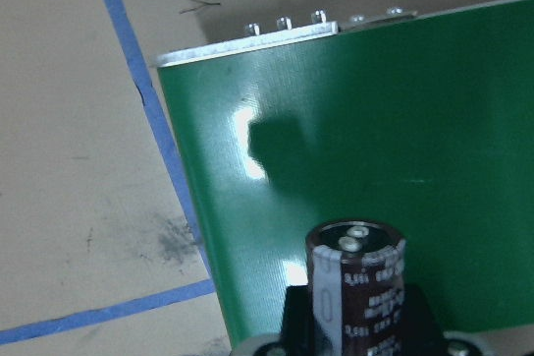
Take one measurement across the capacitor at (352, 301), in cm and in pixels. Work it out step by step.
Physical span ≈ 2.7 cm
Endpoints: (311, 301), (402, 301)
Span in pixels = 402 − 311 = 91 px
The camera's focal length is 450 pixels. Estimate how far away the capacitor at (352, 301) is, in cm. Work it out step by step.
Distance = focal length × physical span ÷ span in pixels = 450 × 2.7 ÷ 91 = 13.4 cm
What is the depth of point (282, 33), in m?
0.184
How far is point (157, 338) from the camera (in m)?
0.308
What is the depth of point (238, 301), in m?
0.216
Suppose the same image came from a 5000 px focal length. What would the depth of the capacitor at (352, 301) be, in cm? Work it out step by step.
Distance = focal length × physical span ÷ span in pixels = 5000 × 2.7 ÷ 91 = 148.4 cm
